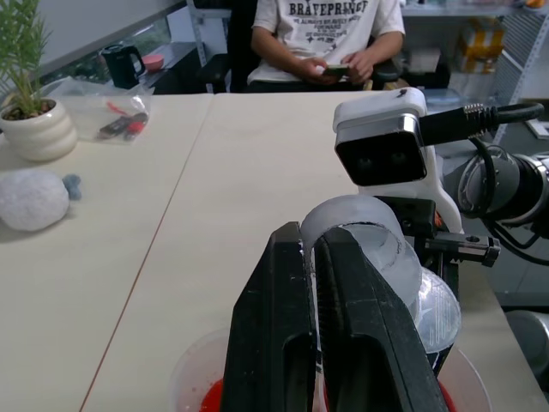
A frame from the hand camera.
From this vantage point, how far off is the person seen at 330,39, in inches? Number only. 44.8
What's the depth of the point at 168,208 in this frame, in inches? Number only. 18.3
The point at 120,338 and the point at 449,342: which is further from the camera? point at 120,338
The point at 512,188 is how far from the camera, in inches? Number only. 10.7
